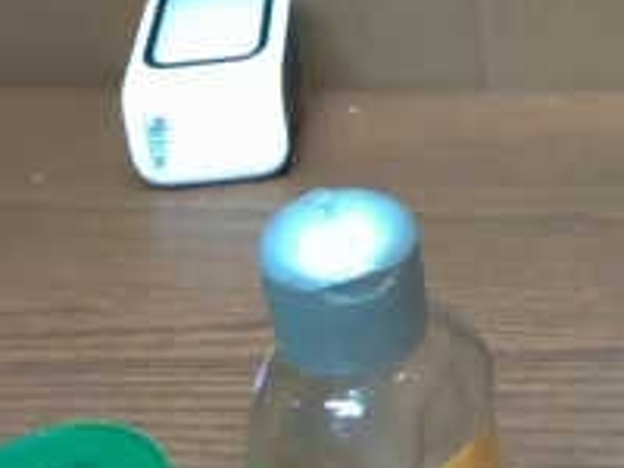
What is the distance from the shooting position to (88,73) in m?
0.769

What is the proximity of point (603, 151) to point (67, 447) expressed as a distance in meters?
0.356

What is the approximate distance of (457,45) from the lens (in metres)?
0.638

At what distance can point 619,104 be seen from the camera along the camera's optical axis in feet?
1.933

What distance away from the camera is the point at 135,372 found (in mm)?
449

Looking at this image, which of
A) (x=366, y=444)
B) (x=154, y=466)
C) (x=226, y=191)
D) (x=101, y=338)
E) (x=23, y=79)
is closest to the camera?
(x=366, y=444)

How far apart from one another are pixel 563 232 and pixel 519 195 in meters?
0.044

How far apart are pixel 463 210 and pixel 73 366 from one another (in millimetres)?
197

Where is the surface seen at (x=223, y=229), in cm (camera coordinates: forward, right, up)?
(54.0, -4.4, 0.4)

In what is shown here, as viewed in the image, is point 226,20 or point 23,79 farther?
point 23,79

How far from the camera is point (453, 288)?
1.497ft

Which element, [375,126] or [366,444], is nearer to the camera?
[366,444]

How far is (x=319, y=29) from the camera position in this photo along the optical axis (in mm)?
672

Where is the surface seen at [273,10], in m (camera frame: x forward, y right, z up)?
(0.596, -0.022, 0.132)

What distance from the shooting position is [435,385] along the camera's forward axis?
0.199 metres

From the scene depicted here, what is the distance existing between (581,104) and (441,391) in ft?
1.427

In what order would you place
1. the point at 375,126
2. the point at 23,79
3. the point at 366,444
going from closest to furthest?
the point at 366,444 → the point at 375,126 → the point at 23,79

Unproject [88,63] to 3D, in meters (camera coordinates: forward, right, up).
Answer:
(0.764, -0.160, 0.126)

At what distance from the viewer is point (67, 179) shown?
62.7cm

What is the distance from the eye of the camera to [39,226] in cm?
58.0

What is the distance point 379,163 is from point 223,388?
196 millimetres

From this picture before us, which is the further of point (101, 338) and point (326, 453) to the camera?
point (101, 338)

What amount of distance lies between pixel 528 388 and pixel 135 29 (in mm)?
447
